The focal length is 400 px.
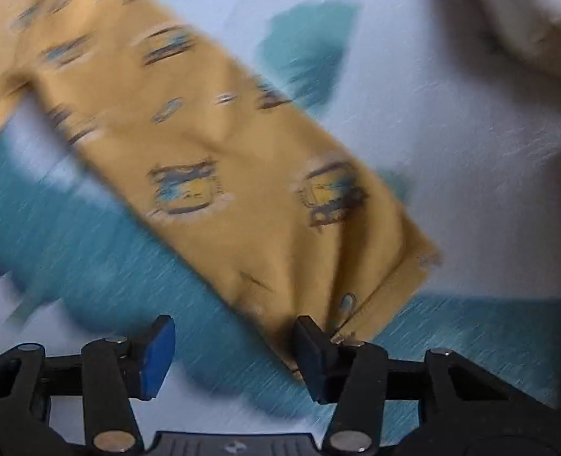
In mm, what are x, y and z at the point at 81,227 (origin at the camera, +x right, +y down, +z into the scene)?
(-89, 0, 164)

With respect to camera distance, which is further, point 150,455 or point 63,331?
point 63,331

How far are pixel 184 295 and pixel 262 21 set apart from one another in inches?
6.38

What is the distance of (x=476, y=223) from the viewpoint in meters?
0.180

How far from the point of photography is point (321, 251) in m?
0.167

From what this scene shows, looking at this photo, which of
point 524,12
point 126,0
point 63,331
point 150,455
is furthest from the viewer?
point 126,0

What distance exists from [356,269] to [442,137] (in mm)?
89

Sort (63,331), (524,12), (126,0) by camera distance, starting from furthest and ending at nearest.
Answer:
(126,0)
(524,12)
(63,331)

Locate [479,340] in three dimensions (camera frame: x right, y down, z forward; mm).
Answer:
(92, 50, 161)

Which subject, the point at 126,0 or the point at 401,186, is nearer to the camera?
the point at 401,186

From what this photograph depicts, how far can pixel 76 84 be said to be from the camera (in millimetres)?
190

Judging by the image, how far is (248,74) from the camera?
0.197 m

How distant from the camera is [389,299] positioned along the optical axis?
162mm

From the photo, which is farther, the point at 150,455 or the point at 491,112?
the point at 491,112

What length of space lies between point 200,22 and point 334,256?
156 millimetres

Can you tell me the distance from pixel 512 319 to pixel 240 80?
180 mm

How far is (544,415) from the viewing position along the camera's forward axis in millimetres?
58

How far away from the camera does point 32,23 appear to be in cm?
20.7

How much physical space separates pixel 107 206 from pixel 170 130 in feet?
0.155

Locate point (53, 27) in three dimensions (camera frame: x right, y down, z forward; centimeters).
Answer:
(-14.3, -13.2, 20.5)

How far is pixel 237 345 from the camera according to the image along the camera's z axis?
15.4cm

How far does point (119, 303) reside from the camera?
15.5 cm

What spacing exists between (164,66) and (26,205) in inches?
4.03
